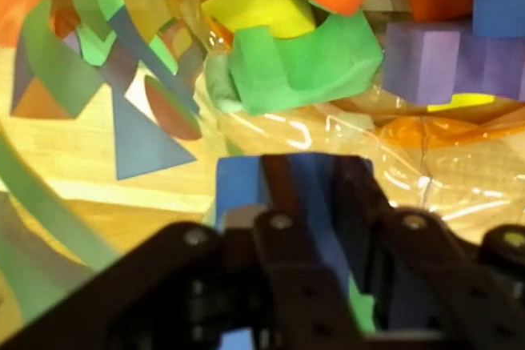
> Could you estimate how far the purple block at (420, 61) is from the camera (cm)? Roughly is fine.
28 centimetres
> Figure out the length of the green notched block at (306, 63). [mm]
84 millimetres
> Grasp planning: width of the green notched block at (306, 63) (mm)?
39 millimetres
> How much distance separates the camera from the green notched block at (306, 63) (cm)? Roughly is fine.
31 centimetres
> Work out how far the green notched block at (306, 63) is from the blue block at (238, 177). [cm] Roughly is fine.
16 centimetres
